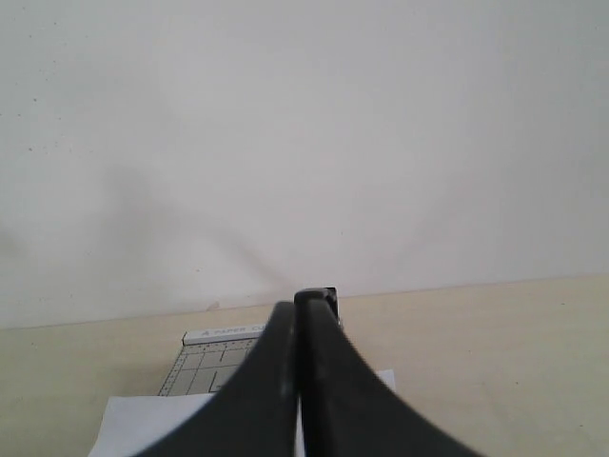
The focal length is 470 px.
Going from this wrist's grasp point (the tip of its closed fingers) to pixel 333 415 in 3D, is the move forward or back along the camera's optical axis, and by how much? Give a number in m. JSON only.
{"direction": "back", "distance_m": 0.051}

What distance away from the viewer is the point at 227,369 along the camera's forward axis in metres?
0.495

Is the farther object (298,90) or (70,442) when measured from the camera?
(298,90)

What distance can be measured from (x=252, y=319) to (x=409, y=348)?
9.06 inches

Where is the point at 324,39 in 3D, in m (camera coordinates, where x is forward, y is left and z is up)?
(0.582, -0.027, 0.209)

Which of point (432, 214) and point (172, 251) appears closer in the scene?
point (432, 214)

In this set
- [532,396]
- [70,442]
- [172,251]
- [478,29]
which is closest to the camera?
[532,396]

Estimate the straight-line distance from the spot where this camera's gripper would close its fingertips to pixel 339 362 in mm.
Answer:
35

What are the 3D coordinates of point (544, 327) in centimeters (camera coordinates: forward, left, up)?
(54.9, -28.0, -13.8)

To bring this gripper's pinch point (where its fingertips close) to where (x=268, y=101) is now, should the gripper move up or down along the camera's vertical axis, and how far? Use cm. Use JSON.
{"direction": "up", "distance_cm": 17.1}

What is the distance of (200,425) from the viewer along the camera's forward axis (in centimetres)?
6.6

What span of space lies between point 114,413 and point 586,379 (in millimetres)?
449

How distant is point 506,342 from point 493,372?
2.37 inches

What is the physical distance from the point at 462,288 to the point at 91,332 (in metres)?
0.544

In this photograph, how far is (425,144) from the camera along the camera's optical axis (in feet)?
2.013

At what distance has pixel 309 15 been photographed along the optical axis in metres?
0.575

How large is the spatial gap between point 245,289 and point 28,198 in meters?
0.338

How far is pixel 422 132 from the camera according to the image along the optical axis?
60.9 centimetres

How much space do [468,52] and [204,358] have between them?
47.5 centimetres

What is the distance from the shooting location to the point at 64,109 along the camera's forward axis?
0.636 m

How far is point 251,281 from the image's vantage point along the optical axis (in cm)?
69.6

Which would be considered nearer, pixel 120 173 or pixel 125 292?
pixel 120 173

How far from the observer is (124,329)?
0.695m

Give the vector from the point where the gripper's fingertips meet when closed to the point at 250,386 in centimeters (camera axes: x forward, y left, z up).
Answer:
(-4.2, 0.8, 0.3)

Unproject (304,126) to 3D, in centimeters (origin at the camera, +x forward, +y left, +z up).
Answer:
(61.8, -0.1, 10.9)

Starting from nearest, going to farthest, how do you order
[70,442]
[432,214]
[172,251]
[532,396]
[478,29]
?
1. [532,396]
2. [70,442]
3. [478,29]
4. [432,214]
5. [172,251]

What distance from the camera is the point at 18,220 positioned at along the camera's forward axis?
0.693 meters
